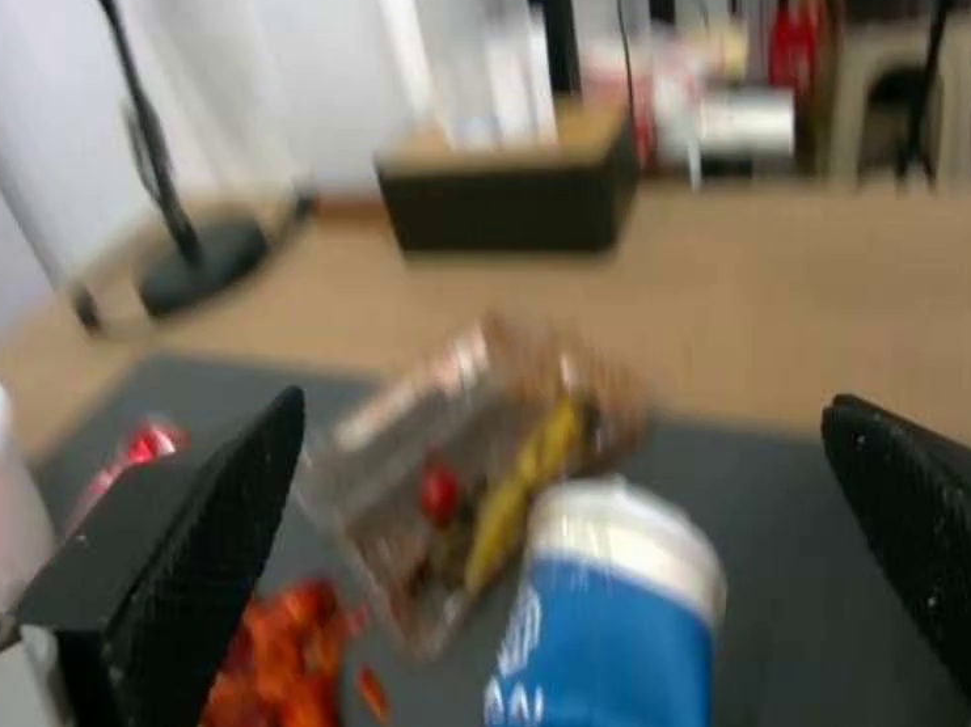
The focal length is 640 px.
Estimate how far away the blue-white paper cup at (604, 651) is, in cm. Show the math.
Physical size ~ 8.8 cm
Edges: (504, 640), (711, 664)
Size in pixels = sqrt((711 - 504)**2 + (664 - 640)**2) = 208 px
Distance from the camera = focal length * physical size / size in pixels = 640 * 8.8 / 208 = 27.1 cm
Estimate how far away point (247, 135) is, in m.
0.829
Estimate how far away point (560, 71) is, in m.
0.764
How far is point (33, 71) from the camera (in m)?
0.937
